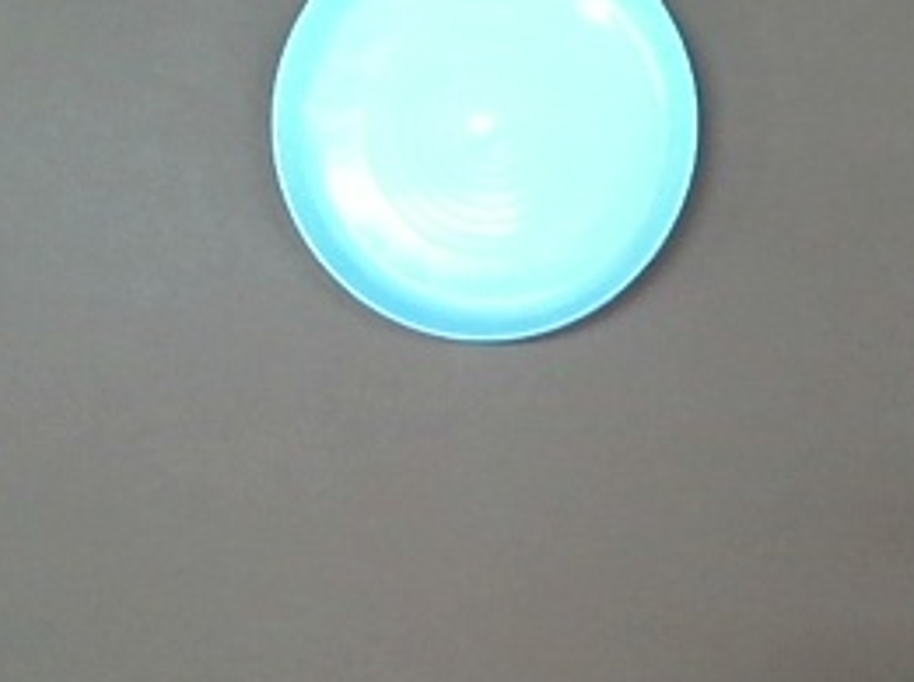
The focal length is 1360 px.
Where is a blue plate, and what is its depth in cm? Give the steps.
Location: (481, 127)
Edge pixels: (274, 124), (695, 124)
Apparent size = 695 − 274 = 421 px
Physical size ≈ 18.4 cm
Distance from the camera = focal length × physical size ÷ apparent size = 1360 × 18.4 ÷ 421 = 59.4 cm
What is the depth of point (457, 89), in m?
0.599
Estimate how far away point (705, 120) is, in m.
0.601
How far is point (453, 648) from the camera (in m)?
0.627
